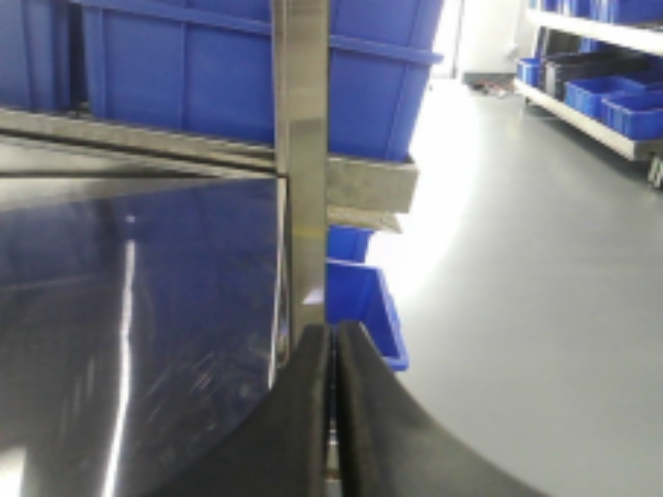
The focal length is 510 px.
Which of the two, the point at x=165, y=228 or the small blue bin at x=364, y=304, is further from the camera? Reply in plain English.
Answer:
My answer is the small blue bin at x=364, y=304.
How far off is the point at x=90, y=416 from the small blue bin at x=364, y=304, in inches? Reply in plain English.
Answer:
40.3 inches or so.
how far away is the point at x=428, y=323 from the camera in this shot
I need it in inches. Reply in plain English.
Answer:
Looks like 65.9 inches.
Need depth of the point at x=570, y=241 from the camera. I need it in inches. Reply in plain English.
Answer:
The camera is 87.8 inches from the point at x=570, y=241.
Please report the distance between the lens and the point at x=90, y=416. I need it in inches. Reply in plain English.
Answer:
It's roughly 11.6 inches from the lens.
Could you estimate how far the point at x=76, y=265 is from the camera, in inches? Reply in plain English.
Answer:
Roughly 17.5 inches.
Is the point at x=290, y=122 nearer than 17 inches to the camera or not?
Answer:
nope
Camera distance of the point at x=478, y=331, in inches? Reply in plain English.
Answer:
Roughly 64.7 inches from the viewpoint.
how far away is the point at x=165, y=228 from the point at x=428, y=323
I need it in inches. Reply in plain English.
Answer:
The distance is about 50.7 inches.
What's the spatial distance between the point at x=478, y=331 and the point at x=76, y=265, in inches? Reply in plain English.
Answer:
That's roughly 55.6 inches.
